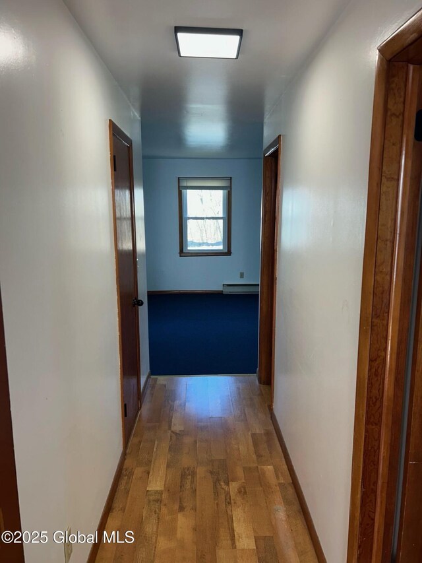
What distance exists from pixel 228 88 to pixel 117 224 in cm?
115

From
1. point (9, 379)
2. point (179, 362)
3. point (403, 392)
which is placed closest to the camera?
point (9, 379)

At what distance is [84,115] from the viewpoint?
174cm

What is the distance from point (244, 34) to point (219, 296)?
18.0ft

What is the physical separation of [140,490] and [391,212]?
2.06 metres

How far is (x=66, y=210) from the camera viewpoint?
1.47m

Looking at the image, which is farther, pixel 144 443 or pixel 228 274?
pixel 228 274

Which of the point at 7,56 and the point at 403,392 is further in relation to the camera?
the point at 403,392

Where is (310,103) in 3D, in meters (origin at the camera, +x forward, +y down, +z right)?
(1.96, -0.92, 0.52)

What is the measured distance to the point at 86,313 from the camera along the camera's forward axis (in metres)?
1.71

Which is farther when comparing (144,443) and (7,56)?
(144,443)

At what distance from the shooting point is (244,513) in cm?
208

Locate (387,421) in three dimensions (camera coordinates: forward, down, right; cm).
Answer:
(127, 47, 59)

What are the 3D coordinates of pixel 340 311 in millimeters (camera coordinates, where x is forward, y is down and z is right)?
(1522, 121, 519)

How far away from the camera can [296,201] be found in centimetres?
226

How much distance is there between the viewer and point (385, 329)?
1236mm

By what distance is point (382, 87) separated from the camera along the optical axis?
1.14m

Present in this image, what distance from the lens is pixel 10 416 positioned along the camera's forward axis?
98 cm

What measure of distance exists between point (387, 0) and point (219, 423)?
2.73 m

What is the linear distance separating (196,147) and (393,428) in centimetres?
474

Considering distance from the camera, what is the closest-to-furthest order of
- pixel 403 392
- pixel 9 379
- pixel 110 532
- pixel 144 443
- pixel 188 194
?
pixel 9 379 < pixel 403 392 < pixel 110 532 < pixel 144 443 < pixel 188 194

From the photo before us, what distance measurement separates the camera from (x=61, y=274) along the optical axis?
1405mm

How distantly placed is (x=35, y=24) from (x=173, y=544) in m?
2.24
